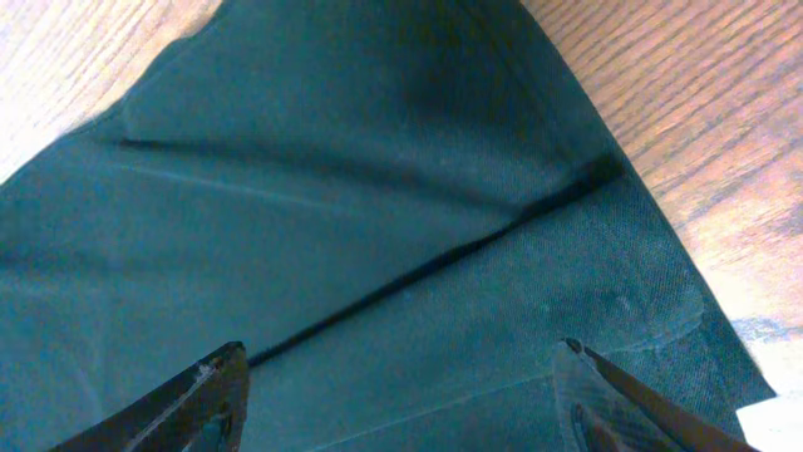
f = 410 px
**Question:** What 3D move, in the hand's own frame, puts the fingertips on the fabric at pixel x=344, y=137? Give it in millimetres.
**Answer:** The displacement from the fingertips to the fabric at pixel x=344, y=137 in the end-effector frame is 27 mm left, 27 mm up and 126 mm forward.

